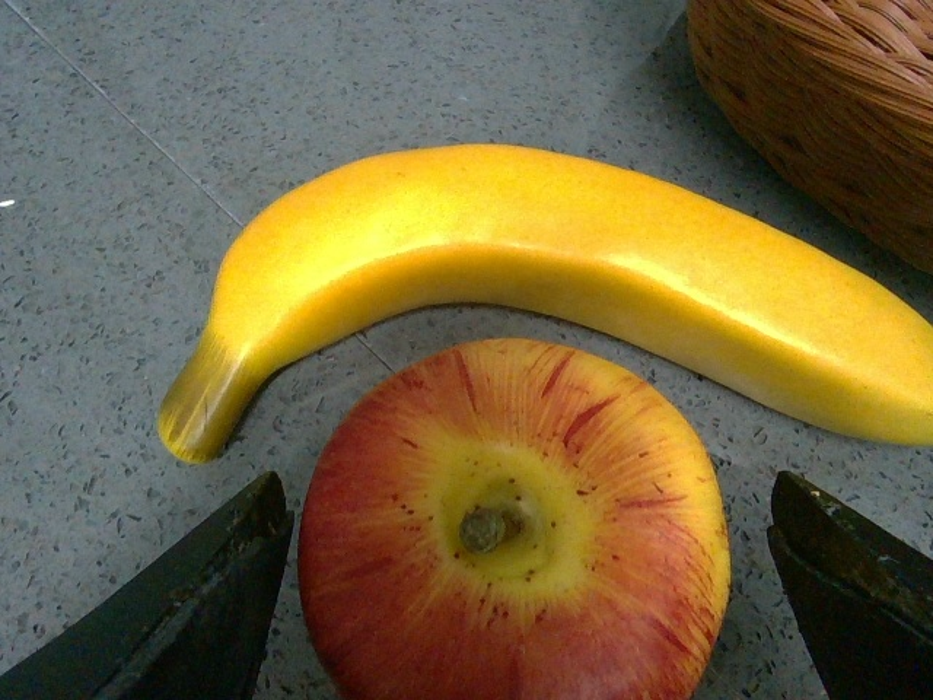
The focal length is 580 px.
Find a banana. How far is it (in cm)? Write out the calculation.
Position in the image: (607, 248)
Edges: (211, 306), (885, 290)
Apparent size = √((885 - 211)² + (306 - 290)²) = 674 px
Physical size ≈ 16.0 cm
Depth = focal length · physical size / apparent size = 580 · 16.0 / 674 = 13.8 cm
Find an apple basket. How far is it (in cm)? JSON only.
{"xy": [821, 80], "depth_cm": 13.9}
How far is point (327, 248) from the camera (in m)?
0.137
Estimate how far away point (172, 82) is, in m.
0.206
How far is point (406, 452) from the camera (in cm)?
8.8
